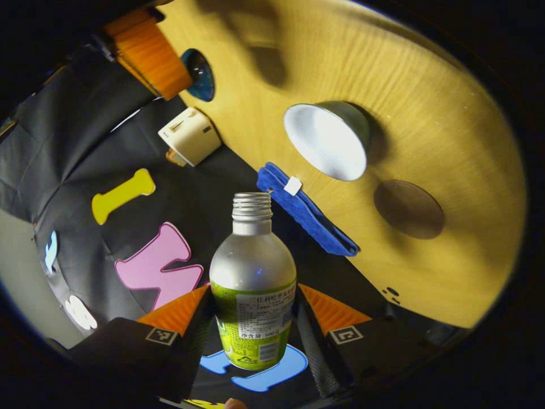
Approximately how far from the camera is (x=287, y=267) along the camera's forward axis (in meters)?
0.107

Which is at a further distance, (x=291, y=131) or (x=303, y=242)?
(x=303, y=242)

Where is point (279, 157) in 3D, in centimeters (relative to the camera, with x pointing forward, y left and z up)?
(35.7, -1.6, 10.7)

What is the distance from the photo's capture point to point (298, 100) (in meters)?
0.179

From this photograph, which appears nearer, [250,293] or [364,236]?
[250,293]

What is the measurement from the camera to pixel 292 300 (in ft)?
0.357

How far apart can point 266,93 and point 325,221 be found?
0.333 m

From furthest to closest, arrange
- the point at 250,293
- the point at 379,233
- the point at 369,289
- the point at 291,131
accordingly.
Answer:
the point at 369,289
the point at 379,233
the point at 291,131
the point at 250,293

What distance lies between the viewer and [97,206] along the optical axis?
436 millimetres

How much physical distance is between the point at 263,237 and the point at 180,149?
19.77 inches

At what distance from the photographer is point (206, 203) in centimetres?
50.7

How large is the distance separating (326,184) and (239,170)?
344 millimetres

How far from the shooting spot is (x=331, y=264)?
0.456m

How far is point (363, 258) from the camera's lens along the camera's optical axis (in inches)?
15.62

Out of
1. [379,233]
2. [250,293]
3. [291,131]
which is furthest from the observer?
[379,233]

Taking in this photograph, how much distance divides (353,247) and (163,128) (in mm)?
666

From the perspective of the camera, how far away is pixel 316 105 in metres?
0.113

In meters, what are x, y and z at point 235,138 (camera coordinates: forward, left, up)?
(0.456, 0.097, 0.203)

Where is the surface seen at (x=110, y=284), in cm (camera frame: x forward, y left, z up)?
(34.3, 49.9, -29.1)

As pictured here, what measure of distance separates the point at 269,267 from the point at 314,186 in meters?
0.269

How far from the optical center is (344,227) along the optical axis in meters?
0.377

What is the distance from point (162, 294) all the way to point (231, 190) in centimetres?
40.2

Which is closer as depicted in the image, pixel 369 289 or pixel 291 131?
pixel 291 131
